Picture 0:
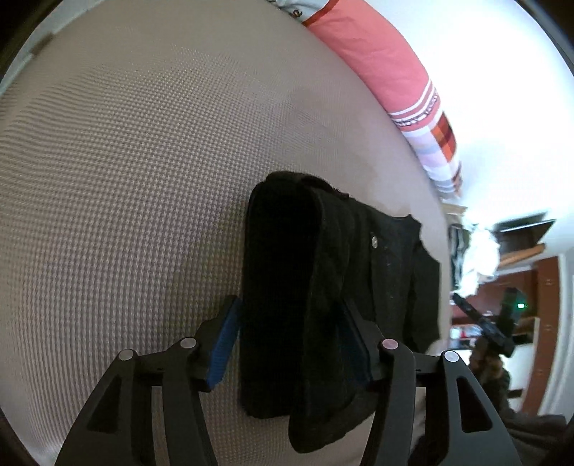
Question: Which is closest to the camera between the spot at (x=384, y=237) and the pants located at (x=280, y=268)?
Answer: pants located at (x=280, y=268)

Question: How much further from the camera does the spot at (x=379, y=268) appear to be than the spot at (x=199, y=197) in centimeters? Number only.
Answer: 7.3

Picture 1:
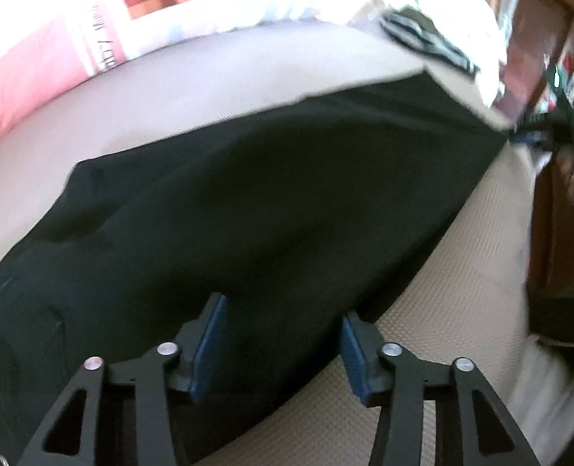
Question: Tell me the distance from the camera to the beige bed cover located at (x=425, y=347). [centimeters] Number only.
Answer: 14.5

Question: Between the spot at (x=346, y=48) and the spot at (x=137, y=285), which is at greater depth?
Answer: spot at (x=346, y=48)

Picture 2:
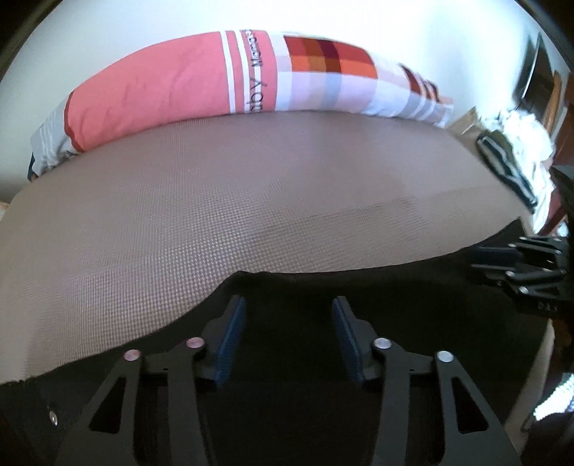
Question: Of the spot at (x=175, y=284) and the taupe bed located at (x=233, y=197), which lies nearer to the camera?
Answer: spot at (x=175, y=284)

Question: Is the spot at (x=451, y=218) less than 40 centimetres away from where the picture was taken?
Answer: yes

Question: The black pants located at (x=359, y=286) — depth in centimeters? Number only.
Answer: 14.8

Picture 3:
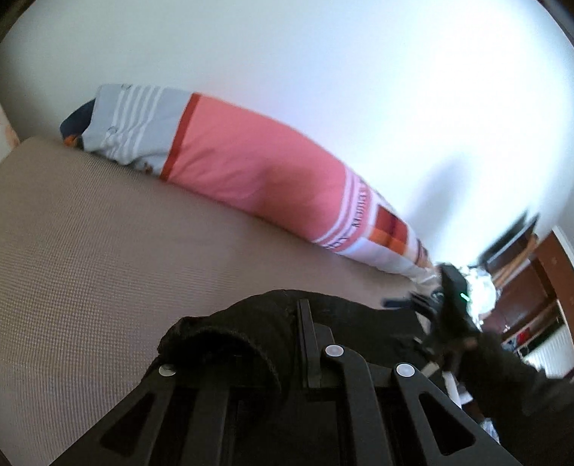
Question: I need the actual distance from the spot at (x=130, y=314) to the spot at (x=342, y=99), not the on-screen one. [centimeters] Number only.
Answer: 42.0

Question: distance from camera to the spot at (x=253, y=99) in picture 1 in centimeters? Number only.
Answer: 26.7

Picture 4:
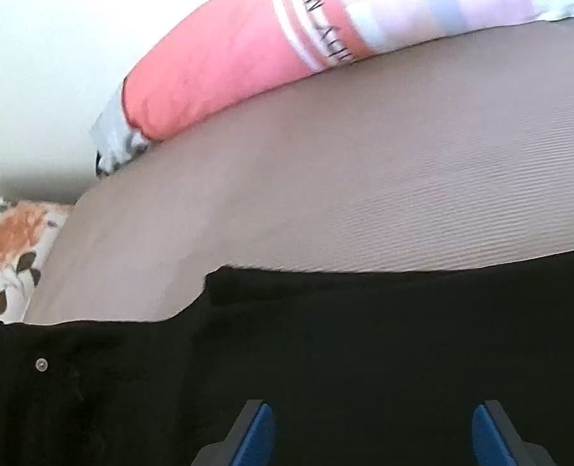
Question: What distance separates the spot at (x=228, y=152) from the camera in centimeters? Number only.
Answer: 45.2

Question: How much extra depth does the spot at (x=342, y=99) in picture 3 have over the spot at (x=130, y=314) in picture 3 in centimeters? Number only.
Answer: 17.5

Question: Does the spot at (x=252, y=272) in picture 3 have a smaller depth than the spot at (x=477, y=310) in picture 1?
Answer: no

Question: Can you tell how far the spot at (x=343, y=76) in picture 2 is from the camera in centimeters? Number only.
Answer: 28.5

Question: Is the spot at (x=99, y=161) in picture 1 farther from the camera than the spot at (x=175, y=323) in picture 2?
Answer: yes

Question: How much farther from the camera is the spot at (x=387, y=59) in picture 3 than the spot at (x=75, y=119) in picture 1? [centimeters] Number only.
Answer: 6.2

